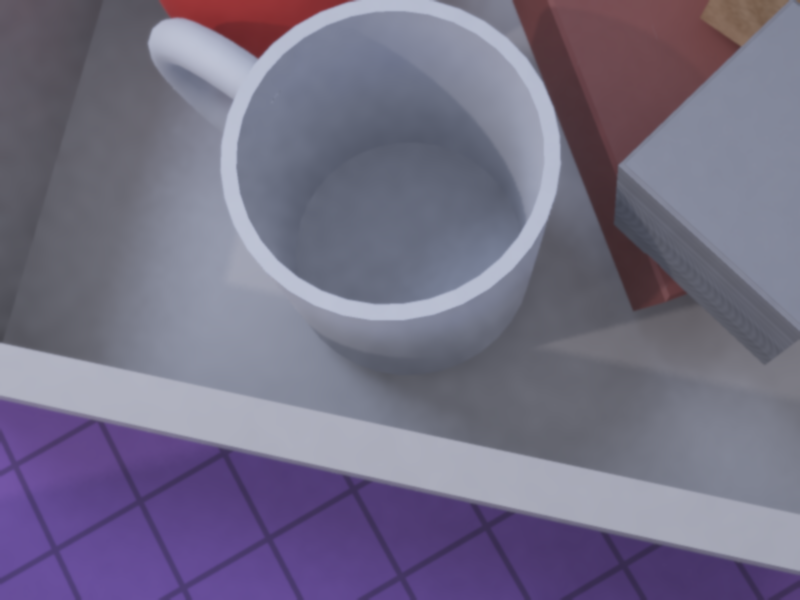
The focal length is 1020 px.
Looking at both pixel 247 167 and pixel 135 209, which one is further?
pixel 135 209

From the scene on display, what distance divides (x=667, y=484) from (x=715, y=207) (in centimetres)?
9.5

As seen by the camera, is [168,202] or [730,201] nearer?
[730,201]

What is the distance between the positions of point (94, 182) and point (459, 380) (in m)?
0.114

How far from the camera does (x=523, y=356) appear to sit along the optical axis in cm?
26.4

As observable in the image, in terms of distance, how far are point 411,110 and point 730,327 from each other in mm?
92

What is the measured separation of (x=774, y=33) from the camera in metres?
0.189

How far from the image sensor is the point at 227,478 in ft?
0.870

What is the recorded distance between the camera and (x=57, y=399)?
0.641ft

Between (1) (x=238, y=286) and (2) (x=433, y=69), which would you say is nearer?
(2) (x=433, y=69)

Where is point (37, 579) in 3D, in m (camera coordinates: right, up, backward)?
(-0.093, -0.072, -0.263)

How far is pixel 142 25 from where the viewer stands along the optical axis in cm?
29.0

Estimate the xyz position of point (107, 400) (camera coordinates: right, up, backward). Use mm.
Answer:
(-56, -19, -195)

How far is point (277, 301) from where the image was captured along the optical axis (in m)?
0.271

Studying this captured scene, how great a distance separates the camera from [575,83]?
0.234 metres

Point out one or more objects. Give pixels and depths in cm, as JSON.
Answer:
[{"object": "mug", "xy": [381, 171], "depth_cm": 27.3}]

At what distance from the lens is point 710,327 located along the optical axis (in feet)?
0.863

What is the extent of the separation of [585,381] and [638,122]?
0.227ft
